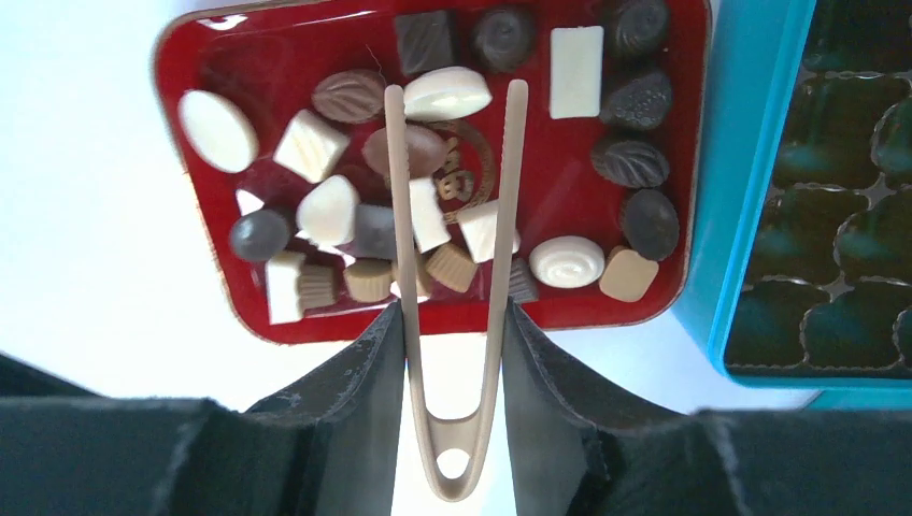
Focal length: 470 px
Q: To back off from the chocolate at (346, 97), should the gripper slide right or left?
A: right
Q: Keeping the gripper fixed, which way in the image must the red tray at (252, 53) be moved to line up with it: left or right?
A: right
